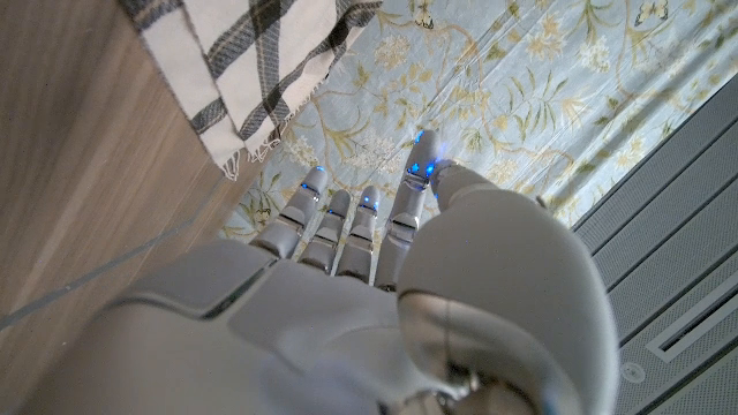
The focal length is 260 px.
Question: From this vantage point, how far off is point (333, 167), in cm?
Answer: 72.4

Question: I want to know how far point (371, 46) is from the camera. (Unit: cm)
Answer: 64.6

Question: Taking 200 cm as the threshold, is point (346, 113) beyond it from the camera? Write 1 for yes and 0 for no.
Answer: 0

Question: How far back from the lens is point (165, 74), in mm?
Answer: 199

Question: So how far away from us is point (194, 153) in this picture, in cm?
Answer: 32.4

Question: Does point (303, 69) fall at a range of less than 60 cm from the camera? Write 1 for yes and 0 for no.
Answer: 1

